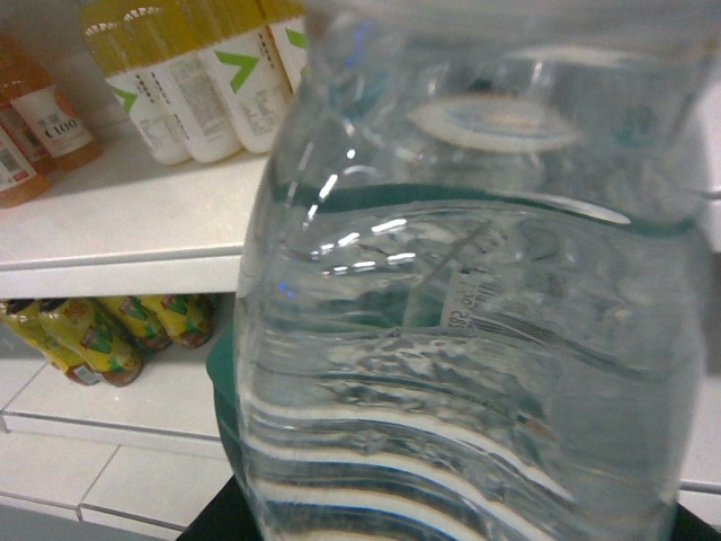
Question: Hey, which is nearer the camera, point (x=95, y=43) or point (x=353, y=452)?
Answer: Closer: point (x=353, y=452)

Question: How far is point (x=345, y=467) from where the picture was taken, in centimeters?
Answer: Maybe 8.7 centimeters.

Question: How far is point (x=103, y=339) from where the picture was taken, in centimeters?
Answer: Roughly 66.5 centimeters from the viewpoint.

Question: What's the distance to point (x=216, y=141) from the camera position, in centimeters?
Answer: I'd estimate 43.9 centimeters.

